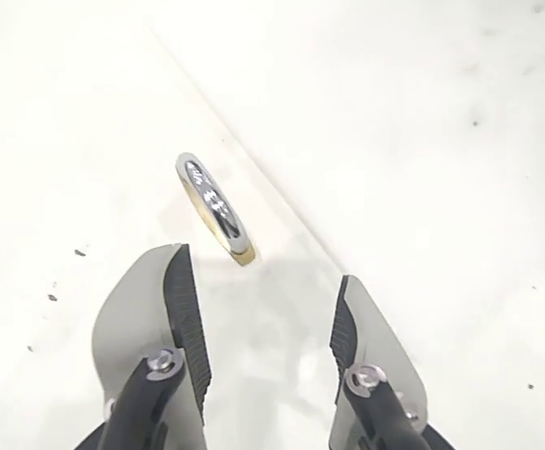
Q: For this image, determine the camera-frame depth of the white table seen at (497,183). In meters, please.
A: 0.191 meters.
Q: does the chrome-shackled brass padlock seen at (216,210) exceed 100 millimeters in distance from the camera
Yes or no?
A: Yes
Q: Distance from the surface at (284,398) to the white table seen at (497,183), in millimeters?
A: About 146 millimeters.
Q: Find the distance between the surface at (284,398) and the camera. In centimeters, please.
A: I'd estimate 17.6 centimeters.
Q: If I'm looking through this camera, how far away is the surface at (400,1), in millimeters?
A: Looks like 198 millimeters.
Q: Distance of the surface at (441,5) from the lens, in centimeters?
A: It's roughly 19.8 centimeters from the lens.
